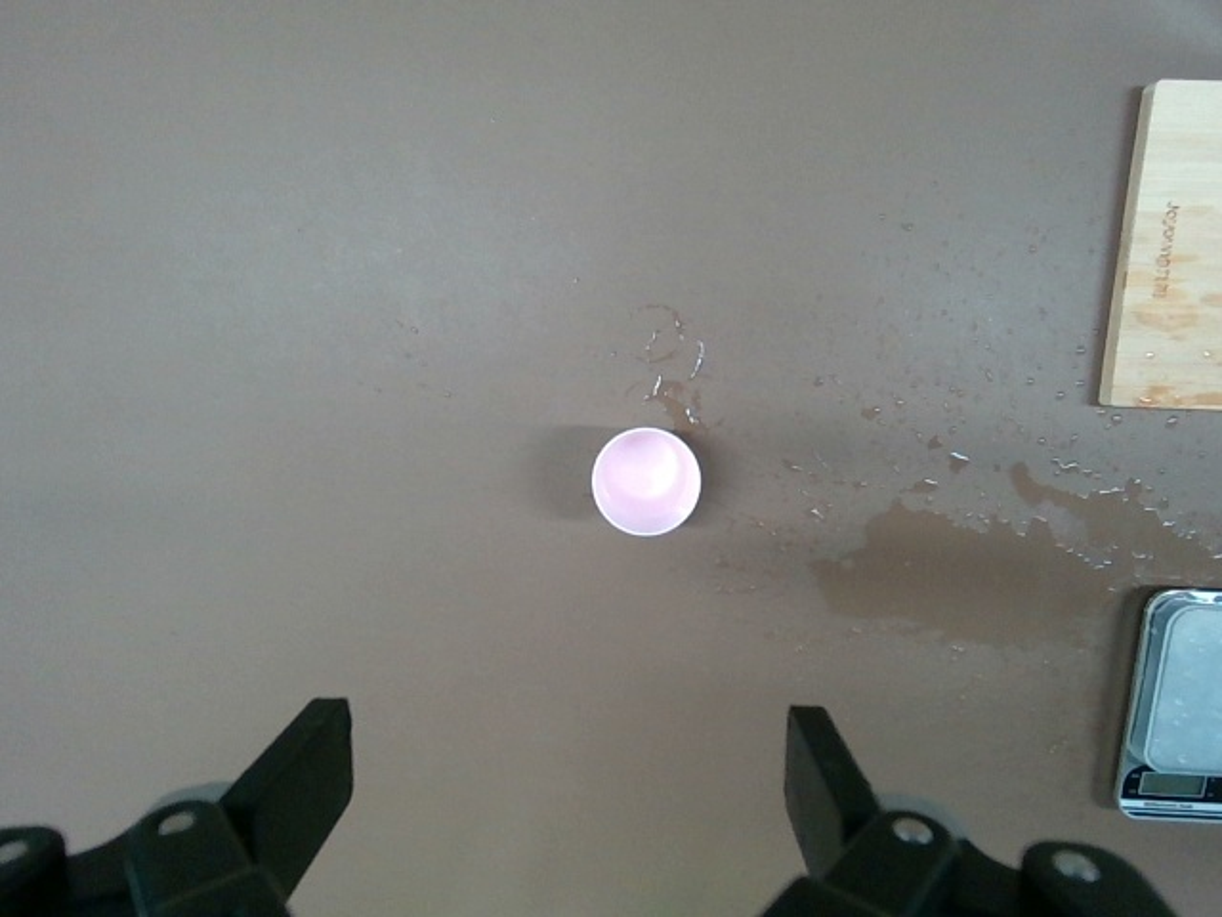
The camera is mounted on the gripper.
width of the pink cup in scene:
8.0 centimetres.
line length the pink cup at (646,472) to the small scale at (1169,782):
51.3 centimetres.
